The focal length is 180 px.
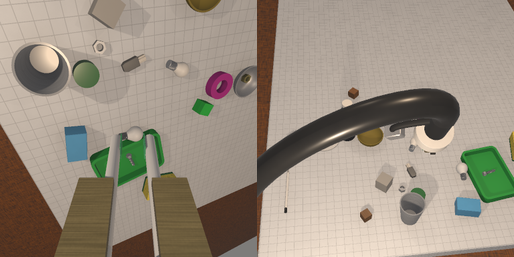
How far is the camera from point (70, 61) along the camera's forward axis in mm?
308

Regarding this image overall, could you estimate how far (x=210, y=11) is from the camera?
34.6 cm

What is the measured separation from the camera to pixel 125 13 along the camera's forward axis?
0.982ft

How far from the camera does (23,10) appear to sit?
255 mm

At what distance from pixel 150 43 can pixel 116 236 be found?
0.630 m

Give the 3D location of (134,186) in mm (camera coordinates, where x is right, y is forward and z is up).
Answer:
(17, 536, -171)

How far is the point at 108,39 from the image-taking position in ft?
1.020

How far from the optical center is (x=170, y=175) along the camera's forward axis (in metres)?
0.549

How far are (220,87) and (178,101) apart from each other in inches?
4.68

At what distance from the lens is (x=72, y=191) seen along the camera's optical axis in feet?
1.518

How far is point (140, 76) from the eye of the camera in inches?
14.42

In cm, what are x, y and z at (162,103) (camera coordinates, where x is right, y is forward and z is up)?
(8.1, 42.0, 5.7)

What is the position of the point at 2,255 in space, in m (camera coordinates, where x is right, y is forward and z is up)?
(-1.037, 1.514, -1.048)

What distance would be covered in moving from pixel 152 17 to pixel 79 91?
0.183 m

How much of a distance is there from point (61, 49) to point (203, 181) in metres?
0.622

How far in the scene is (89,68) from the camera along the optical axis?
0.999 ft
